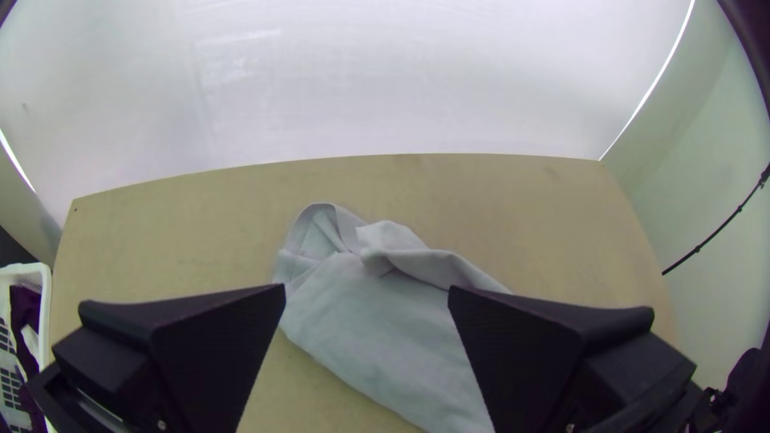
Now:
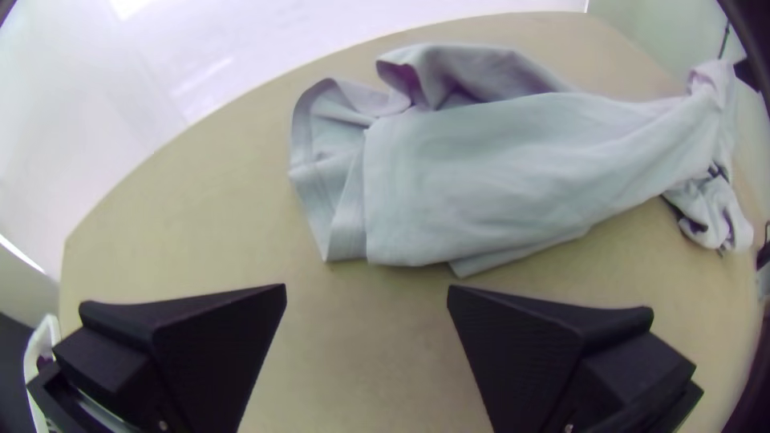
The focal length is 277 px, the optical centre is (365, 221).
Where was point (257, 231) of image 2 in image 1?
hidden
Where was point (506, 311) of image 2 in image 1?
on the gripper
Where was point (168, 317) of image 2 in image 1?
on the gripper
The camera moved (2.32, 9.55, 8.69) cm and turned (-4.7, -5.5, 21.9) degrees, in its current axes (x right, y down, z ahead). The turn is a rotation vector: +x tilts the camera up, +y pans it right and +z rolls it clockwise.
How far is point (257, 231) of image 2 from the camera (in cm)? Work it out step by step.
In image 1: hidden, so can't triangulate
Depth by eye ~ 18.9 cm
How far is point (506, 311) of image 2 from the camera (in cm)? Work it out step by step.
In image 1: it moves with the camera, so can't triangulate
Depth by eye ~ 6.8 cm
